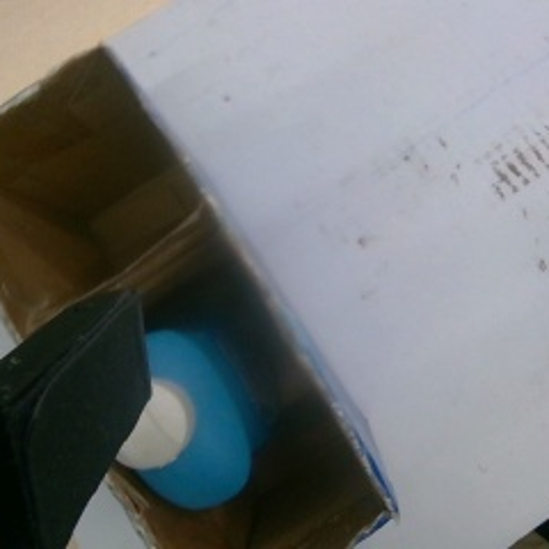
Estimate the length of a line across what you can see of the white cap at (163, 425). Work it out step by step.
Actual span ≈ 3.1 cm
Endpoints: (144, 468), (180, 389)
Span in pixels = √((180 − 144)² + (468 − 389)²) = 87 px
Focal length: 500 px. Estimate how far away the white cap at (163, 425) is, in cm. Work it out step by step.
Depth = focal length × actual span ÷ span in pixels = 500 × 3.1 ÷ 87 = 17.8 cm
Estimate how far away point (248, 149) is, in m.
0.390
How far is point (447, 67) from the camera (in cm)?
40.0
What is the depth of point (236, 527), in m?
0.286
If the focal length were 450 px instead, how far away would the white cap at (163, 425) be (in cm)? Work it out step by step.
Depth = focal length × actual span ÷ span in pixels = 450 × 3.1 ÷ 87 = 16.0 cm
